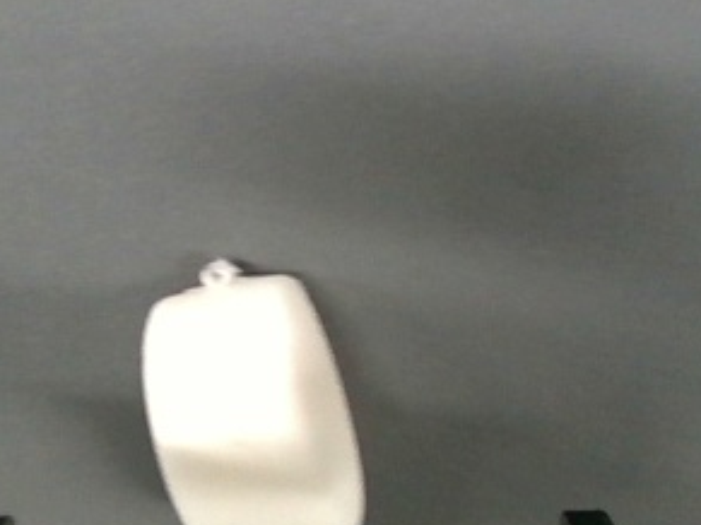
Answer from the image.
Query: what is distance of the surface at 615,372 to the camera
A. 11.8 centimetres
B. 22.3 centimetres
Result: B
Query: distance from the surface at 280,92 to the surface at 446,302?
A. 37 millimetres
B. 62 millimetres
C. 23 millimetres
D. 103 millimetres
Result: B
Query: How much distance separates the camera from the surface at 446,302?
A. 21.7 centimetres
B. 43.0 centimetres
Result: A
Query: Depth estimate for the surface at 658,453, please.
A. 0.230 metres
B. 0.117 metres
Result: A
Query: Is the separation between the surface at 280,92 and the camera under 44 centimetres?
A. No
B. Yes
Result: B
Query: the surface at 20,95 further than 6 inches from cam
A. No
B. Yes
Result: B
